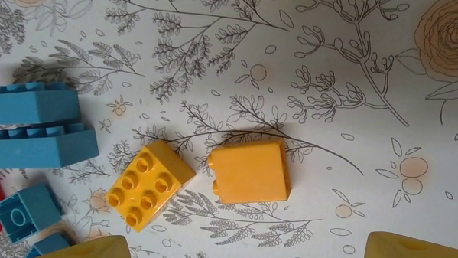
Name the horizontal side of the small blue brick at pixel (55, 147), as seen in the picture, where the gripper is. right
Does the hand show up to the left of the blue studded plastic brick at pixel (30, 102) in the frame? no
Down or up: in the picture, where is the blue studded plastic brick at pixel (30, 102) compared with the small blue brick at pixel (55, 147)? up
